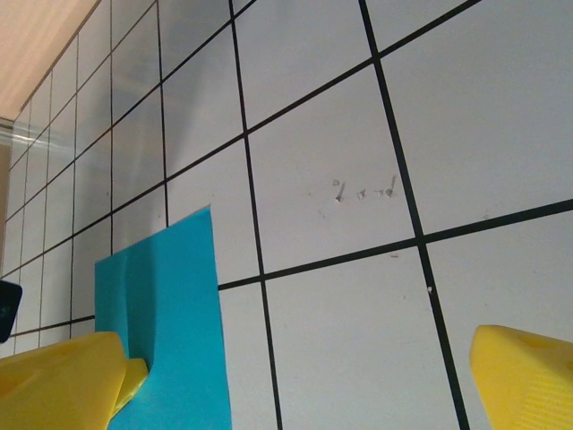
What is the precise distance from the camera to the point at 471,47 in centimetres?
15.7

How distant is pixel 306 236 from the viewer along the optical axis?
203mm

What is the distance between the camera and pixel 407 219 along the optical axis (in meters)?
0.166

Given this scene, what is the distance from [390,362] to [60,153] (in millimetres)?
511

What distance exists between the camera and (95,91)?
43.4 cm

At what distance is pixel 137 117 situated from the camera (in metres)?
0.353

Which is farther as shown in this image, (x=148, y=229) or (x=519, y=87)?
(x=148, y=229)

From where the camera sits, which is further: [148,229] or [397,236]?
[148,229]

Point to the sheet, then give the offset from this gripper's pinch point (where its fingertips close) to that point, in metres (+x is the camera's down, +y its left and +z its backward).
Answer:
[175, 313], offset (0.039, 0.088, -0.180)

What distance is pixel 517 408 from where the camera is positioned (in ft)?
0.247

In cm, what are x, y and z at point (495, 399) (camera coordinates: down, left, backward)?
(4.3, -5.0, -8.3)

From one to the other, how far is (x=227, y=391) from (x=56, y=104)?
0.512 meters

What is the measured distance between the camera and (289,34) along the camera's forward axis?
23.1cm

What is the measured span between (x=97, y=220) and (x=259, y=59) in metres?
0.260

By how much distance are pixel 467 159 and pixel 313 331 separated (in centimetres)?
11.5

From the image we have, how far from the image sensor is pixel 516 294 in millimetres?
136

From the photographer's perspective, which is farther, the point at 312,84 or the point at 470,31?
the point at 312,84

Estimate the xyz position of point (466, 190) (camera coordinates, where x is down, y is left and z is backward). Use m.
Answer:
(-0.012, -0.078, -0.151)
